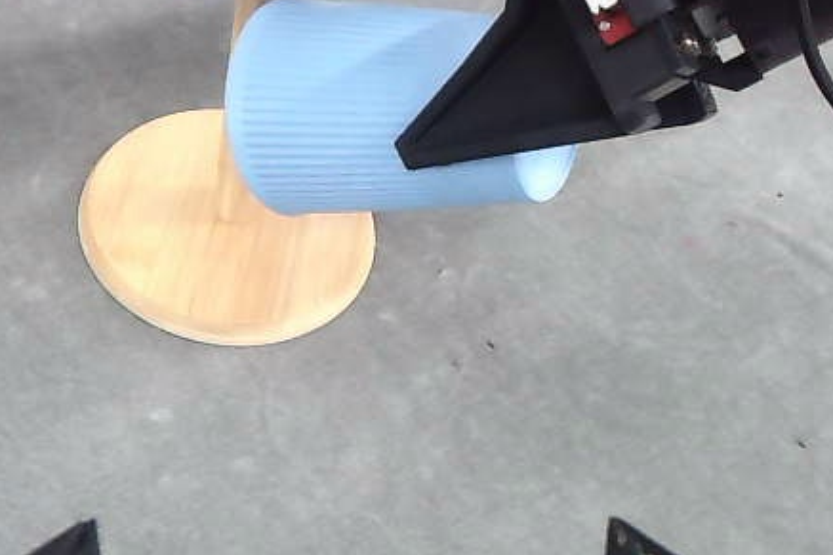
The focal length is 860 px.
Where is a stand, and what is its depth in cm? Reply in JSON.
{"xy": [183, 246], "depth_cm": 43.4}
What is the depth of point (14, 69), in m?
0.494
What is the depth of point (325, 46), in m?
0.302
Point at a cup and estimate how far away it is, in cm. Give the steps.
Location: (328, 77)
Edge pixels: (395, 8), (403, 208)
Apparent size = sqrt((403 - 395)^2 + (208 - 8)^2) = 200 px
Actual size ≈ 7.0 cm
Distance from the camera = focal length * actual size / apparent size = 860 * 7.0 / 200 = 30.1 cm
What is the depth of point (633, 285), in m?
0.497
